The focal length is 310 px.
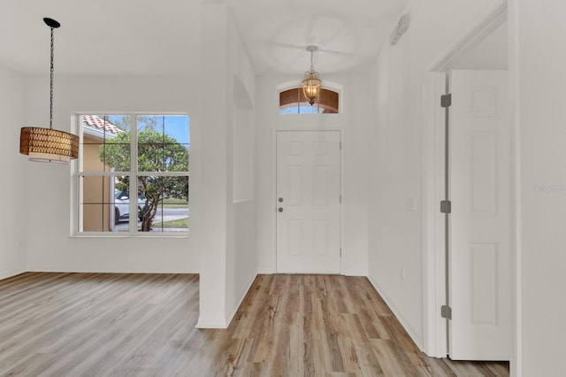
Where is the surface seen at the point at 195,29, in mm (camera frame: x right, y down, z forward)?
(-928, -1691, 3311)

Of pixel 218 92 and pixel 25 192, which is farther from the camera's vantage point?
pixel 25 192

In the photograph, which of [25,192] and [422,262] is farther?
[25,192]

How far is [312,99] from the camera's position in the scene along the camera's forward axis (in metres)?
3.53

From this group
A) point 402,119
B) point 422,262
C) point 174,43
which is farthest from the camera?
point 174,43

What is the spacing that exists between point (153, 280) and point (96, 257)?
1069mm

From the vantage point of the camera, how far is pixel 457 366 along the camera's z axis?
213 cm

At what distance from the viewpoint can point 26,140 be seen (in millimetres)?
2727

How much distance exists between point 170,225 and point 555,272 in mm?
4476

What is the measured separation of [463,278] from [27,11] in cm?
445

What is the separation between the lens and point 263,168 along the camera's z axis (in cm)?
452

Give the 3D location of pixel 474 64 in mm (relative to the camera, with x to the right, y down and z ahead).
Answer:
(1312, -852, 2131)

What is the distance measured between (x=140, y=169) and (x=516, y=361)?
473 centimetres

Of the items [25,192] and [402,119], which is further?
[25,192]

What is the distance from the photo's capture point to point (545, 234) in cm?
120

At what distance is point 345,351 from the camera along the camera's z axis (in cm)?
232

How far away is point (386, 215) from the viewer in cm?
347

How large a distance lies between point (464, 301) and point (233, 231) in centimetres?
199

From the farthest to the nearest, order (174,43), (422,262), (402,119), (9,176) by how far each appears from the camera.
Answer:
(9,176) → (174,43) → (402,119) → (422,262)

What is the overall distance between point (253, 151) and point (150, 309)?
2.28 metres

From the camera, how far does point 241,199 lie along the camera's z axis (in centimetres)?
405

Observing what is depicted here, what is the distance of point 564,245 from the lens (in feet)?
3.63

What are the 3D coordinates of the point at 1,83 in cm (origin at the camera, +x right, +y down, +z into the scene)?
(-383, -142, 423)
